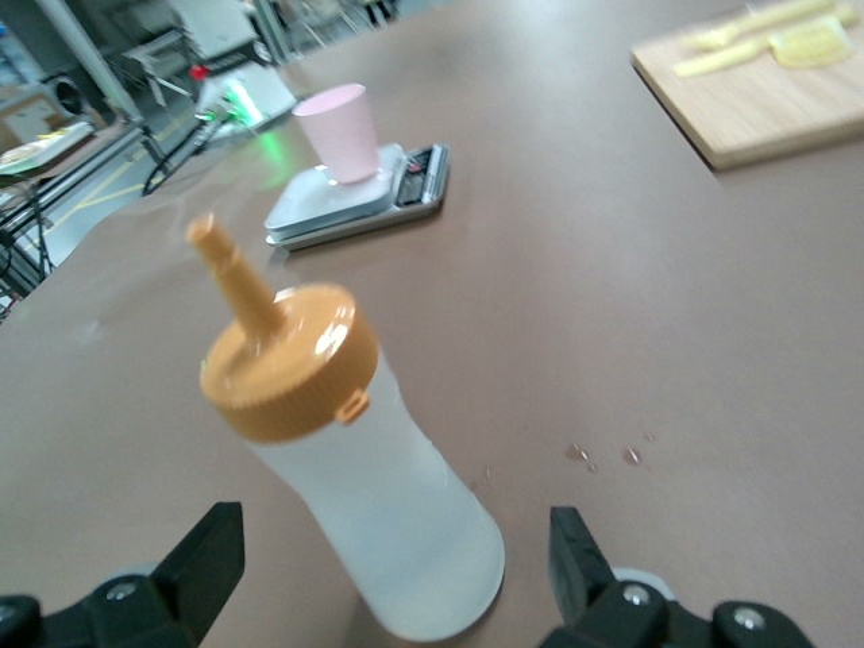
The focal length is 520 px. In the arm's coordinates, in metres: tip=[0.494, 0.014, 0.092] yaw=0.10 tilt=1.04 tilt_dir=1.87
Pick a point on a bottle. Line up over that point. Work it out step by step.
Bottle: at (299, 377)
Going straight down, the gripper lands at: (474, 622)
Offset right in the image ~ -0.008 m
Offset up in the image ~ 0.010 m
Image right, in the arm's axes = (cos(yaw), sin(yaw)) = (cos(0.10), sin(0.10)) = (0.995, 0.100)
Image up, in the arm's axes = (-sin(yaw), cos(yaw)) = (-0.100, 0.995)
Move = offset right * image right + offset up * image up = -0.008 * (0.995, 0.100) + 0.010 * (-0.100, 0.995) = (-0.009, 0.009) m
Target = tip + move = (0.494, 0.014) + (-0.009, 0.009) = (0.485, 0.023) m
Length of the move = sqrt((-0.009)**2 + 0.009**2) = 0.013 m
Lined up before the move (within 0.02 m)? 0.013 < 0.02, so yes
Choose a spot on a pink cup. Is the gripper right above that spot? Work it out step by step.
Pink cup: at (334, 118)
Going straight down, the gripper lands at: (474, 622)
Offset right in the image ~ -0.084 m
Offset up in the image ~ 0.442 m
Image right, in the arm's axes = (cos(yaw), sin(yaw)) = (cos(0.10), sin(0.10)) = (0.995, 0.100)
Image up, in the arm's axes = (-sin(yaw), cos(yaw)) = (-0.100, 0.995)
Move = offset right * image right + offset up * image up = -0.084 * (0.995, 0.100) + 0.442 * (-0.100, 0.995) = (-0.128, 0.431) m
Target = tip + move = (0.494, 0.014) + (-0.128, 0.431) = (0.366, 0.445) m
Length of the move = sqrt((-0.128)**2 + 0.431**2) = 0.450 m
Lined up (within 0.02 m)? 0.450 >= 0.02, so no
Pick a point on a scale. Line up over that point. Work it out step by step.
Scale: at (319, 209)
Going straight down, the gripper lands at: (474, 622)
Offset right in the image ~ -0.134 m
Offset up in the image ~ 0.416 m
Image right, in the arm's axes = (cos(yaw), sin(yaw)) = (cos(0.10), sin(0.10)) = (0.995, 0.100)
Image up, in the arm's axes = (-sin(yaw), cos(yaw)) = (-0.100, 0.995)
Move = offset right * image right + offset up * image up = -0.134 * (0.995, 0.100) + 0.416 * (-0.100, 0.995) = (-0.175, 0.401) m
Target = tip + move = (0.494, 0.014) + (-0.175, 0.401) = (0.319, 0.415) m
Length of the move = sqrt((-0.175)**2 + 0.401**2) = 0.438 m
Lined up before the move (within 0.02 m)? 0.438 >= 0.02, so no
